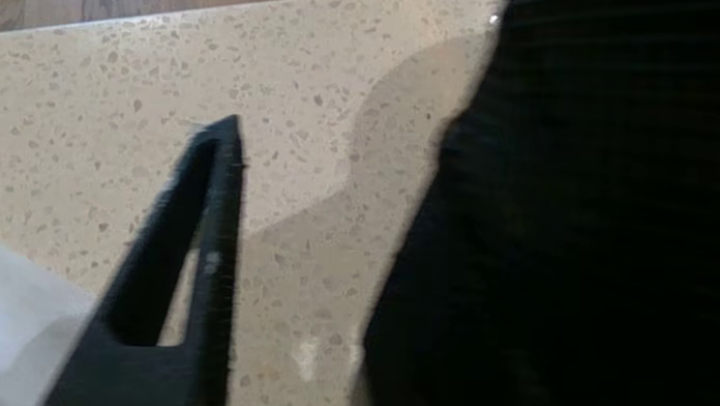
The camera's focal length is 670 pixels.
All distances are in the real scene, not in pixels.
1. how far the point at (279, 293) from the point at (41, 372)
6.9 centimeters
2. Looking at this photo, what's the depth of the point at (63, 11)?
144.8 centimeters
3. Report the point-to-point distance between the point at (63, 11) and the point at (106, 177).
143.1 centimeters
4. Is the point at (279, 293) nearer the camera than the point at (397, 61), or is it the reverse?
The point at (279, 293)
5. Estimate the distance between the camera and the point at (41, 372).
17.7 centimeters
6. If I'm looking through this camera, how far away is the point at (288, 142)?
23.1 centimeters
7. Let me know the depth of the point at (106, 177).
21.7 centimeters
